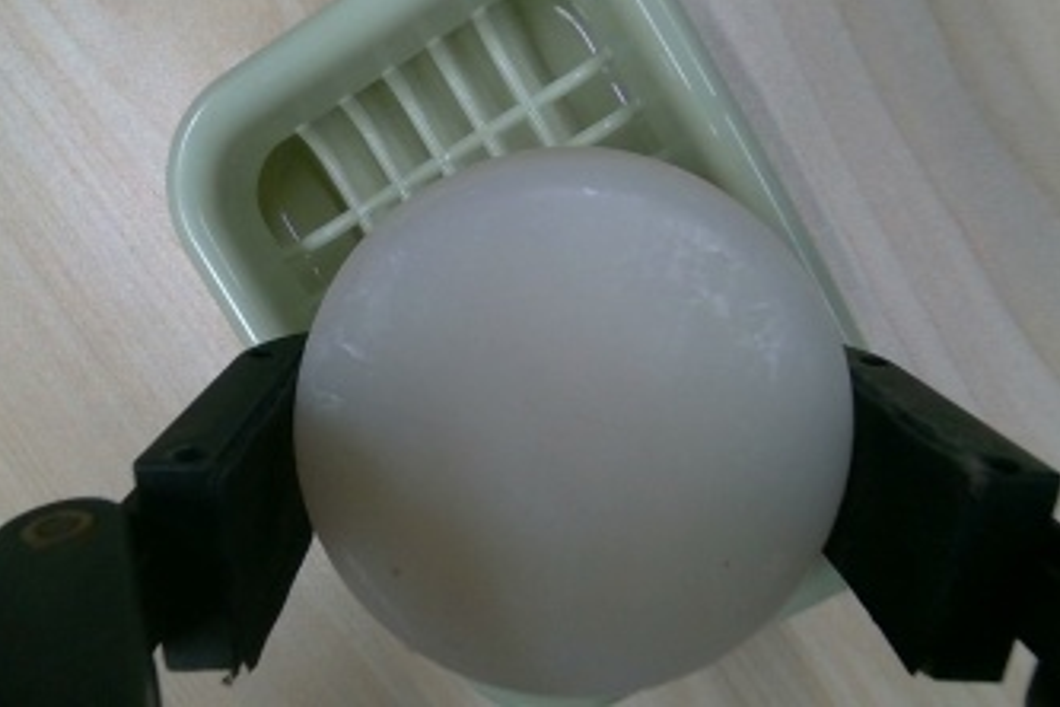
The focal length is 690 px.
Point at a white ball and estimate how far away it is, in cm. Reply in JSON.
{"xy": [574, 406], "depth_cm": 7.3}
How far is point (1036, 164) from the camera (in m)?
0.13
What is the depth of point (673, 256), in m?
0.07
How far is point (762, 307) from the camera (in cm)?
7.3
